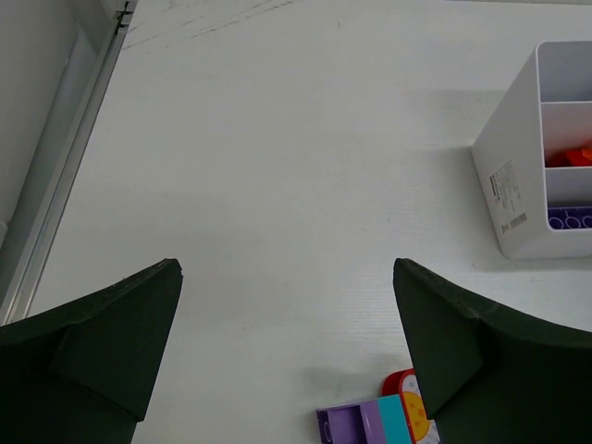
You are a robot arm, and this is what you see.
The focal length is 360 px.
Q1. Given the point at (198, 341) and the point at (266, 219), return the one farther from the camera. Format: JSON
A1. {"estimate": "point at (266, 219)"}

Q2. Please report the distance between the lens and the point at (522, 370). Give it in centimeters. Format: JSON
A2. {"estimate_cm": 6.5}

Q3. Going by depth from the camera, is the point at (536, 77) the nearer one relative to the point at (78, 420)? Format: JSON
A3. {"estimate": false}

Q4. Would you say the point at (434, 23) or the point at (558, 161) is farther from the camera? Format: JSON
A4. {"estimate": "point at (434, 23)"}

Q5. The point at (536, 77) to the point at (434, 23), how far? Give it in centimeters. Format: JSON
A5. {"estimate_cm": 26.8}

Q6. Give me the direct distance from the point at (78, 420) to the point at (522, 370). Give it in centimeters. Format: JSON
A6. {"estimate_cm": 9.5}

